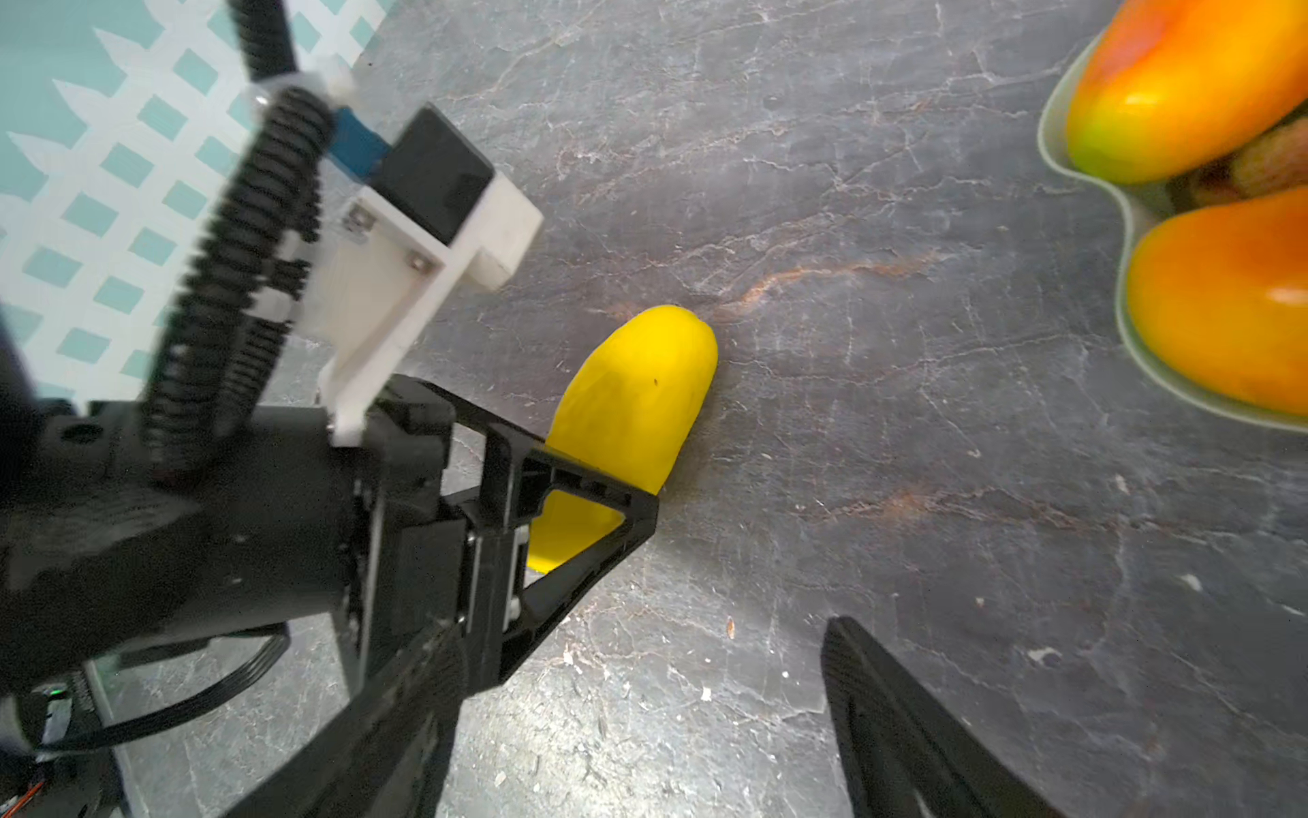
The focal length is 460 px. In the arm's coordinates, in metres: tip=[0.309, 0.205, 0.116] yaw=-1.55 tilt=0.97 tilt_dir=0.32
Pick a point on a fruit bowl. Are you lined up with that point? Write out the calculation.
Fruit bowl: pixel (1142, 200)
Spot straight below the gripper: (741, 637)
Offset right in the image: about 0.132 m
Offset up in the image: about 0.100 m
Image right, in the arm's axes = (cos(yaw), sin(yaw)) = (cos(-1.55), sin(-1.55)) = (0.021, -1.000)
Image up, in the arm's axes = (-sin(yaw), cos(yaw)) = (1.000, 0.021)
Move = offset right * image right + offset up * image up = 0.132 * (0.021, -1.000) + 0.100 * (1.000, 0.021) = (0.103, -0.130) m
Target = tip + move = (0.309, 0.205) + (0.103, -0.130) = (0.412, 0.075) m
Distance to move = sqrt(0.103^2 + (-0.130)^2) = 0.166 m
Lined up (within 0.02 m)? 0.166 >= 0.02, so no
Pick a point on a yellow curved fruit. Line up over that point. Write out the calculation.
Yellow curved fruit: pixel (633, 399)
Spot straight below the gripper: (741, 637)
Offset right in the image: about -0.025 m
Offset up in the image: about 0.082 m
Image right, in the arm's axes = (cos(yaw), sin(yaw)) = (cos(-1.55), sin(-1.55)) = (0.021, -1.000)
Image up, in the arm's axes = (-sin(yaw), cos(yaw)) = (1.000, 0.021)
Move = offset right * image right + offset up * image up = -0.025 * (0.021, -1.000) + 0.082 * (1.000, 0.021) = (0.081, 0.027) m
Target = tip + move = (0.309, 0.205) + (0.081, 0.027) = (0.390, 0.232) m
Distance to move = sqrt(0.081^2 + 0.027^2) = 0.085 m
Lined up before the move (within 0.02 m)? 0.085 >= 0.02, so no
